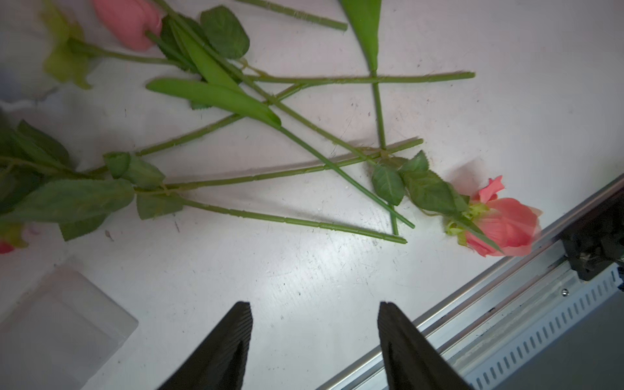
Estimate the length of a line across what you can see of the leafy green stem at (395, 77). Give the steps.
Real size ≈ 23.8 cm
Endpoints: (254, 80), (475, 76)
Size in the image = √((475 - 254)² + (80 - 76)²) = 221 px
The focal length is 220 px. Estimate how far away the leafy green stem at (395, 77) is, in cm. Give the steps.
Depth = focal length · real size / size in the image = 220 · 23.8 / 221 = 23.7 cm
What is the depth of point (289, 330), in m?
0.227
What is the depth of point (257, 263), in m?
0.217
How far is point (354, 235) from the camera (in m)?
0.233
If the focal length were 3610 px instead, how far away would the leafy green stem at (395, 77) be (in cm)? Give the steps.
Depth = focal length · real size / size in the image = 3610 · 23.8 / 221 = 388.8 cm
